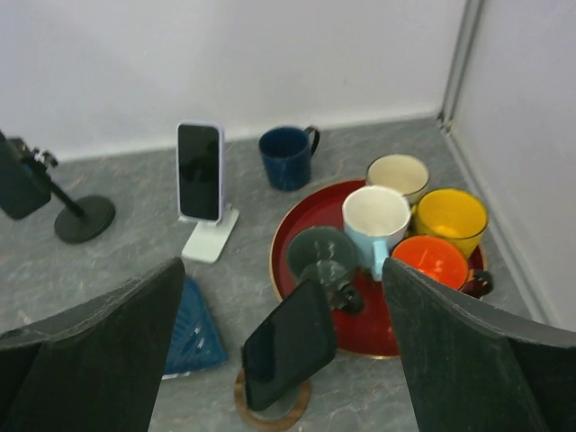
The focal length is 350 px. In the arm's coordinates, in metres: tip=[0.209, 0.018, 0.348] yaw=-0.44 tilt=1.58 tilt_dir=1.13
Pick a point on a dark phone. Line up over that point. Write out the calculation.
Dark phone: pixel (294, 342)
Where the gripper would land: (329, 425)
Gap right in the image ≈ -0.018 m
Gap up in the image ≈ 0.038 m
Image right, in the arm's axes = (cos(yaw), sin(yaw)) = (cos(-0.44), sin(-0.44)) = (0.905, -0.426)
Image up, in the arm's axes = (-sin(yaw), cos(yaw)) = (0.426, 0.905)
Move = gap right * image right + gap up * image up = -0.018 * (0.905, -0.426) + 0.038 * (0.426, 0.905) = (0.000, 0.042) m
Goal = tip + move = (0.209, 0.018) + (0.000, 0.042) = (0.209, 0.060) m
Distance to move = sqrt(0.000^2 + 0.042^2) = 0.042 m
Lined up already (within 0.02 m)? 0.042 >= 0.02, so no
